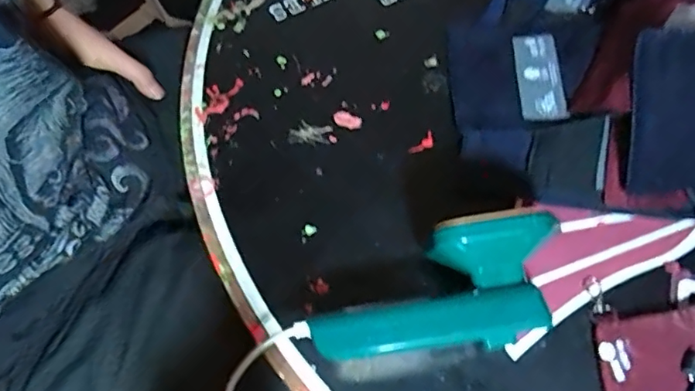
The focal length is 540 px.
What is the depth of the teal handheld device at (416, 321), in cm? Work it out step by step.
Endpoints: (305, 321), (543, 300)
Actual span: about 16.3 cm
Span in pixels = sqrt((543 - 305)^2 + (321 - 300)^2) = 239 px
Depth = focal length * actual span / span in pixels = 540 * 16.3 / 239 = 36.8 cm
